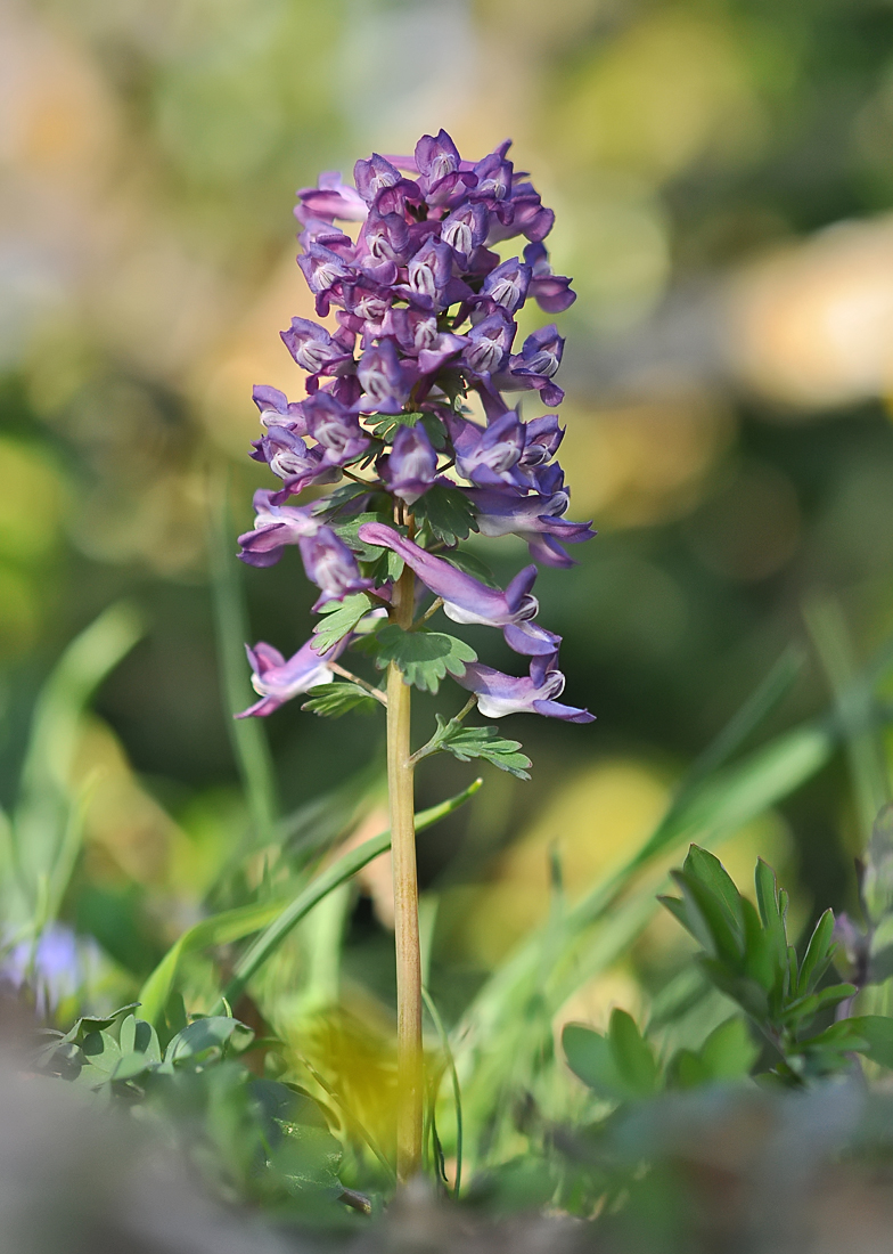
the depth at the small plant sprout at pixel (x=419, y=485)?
159 mm
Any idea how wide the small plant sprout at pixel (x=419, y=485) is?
37 mm
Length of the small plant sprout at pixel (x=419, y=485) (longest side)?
127 mm
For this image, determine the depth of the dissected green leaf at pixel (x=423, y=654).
163 mm
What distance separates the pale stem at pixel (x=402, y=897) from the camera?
162 mm
